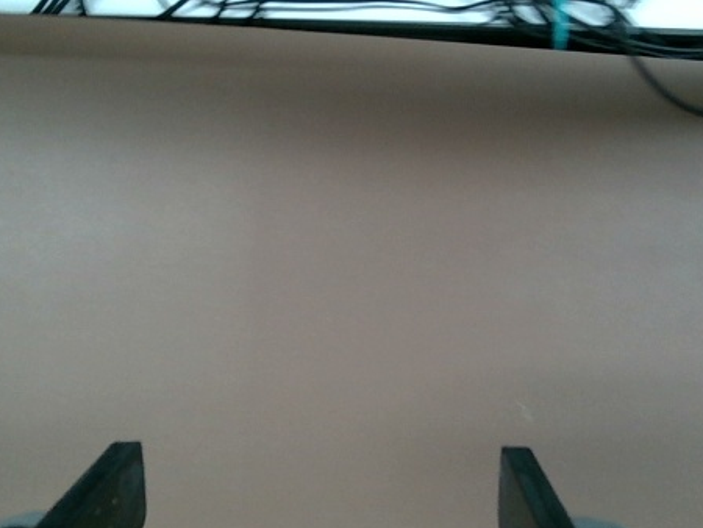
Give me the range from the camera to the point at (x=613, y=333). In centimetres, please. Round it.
Maybe 58cm.
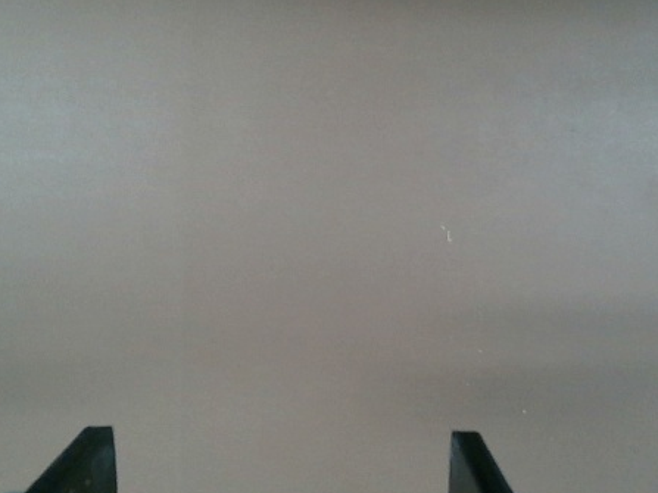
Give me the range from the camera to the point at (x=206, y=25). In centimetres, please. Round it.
Maybe 54cm.
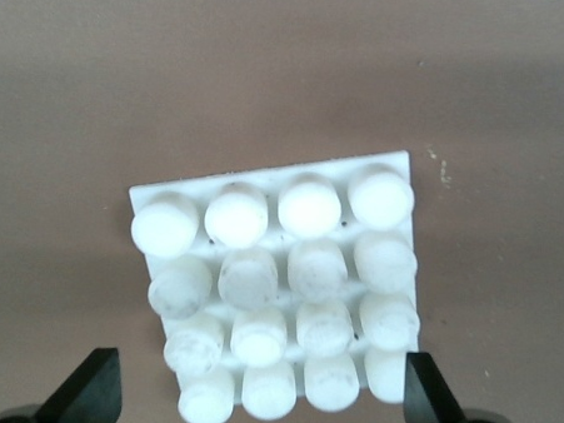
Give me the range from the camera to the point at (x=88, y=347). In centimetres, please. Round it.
Maybe 25cm.
